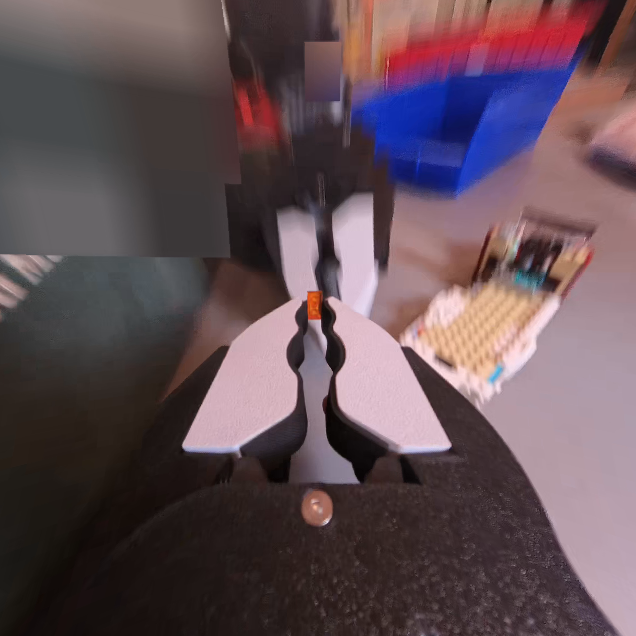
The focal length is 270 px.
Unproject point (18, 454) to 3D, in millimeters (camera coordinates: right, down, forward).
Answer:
(-152, 69, 138)

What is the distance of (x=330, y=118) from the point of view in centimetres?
17.8

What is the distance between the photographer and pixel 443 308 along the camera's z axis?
21.1 centimetres

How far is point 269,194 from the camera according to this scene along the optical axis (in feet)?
0.622

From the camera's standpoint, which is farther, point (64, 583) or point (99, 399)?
point (99, 399)

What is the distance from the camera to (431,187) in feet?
1.286

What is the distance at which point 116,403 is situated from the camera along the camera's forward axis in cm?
18.6

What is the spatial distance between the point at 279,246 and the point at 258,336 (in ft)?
0.333

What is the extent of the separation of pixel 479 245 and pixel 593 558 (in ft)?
0.855

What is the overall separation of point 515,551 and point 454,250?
296mm

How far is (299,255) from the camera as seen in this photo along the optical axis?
181mm

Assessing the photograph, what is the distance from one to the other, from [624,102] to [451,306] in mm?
767

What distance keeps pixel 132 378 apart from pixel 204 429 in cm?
17.0

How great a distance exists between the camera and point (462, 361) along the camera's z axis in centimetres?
17.9

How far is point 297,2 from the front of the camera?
10.2 cm

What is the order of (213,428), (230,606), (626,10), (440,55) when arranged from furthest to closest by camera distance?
(626,10), (440,55), (213,428), (230,606)

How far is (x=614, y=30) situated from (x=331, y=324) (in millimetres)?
3922

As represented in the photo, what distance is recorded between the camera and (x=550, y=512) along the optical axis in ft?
0.447

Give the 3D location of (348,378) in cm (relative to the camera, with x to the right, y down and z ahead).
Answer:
(0.9, 1.8, 8.2)

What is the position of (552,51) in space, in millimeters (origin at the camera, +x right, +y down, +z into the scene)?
(520, -593, 596)

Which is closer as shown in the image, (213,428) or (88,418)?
(213,428)

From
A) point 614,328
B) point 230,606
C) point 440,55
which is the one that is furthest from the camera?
point 440,55

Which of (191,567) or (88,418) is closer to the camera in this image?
(191,567)
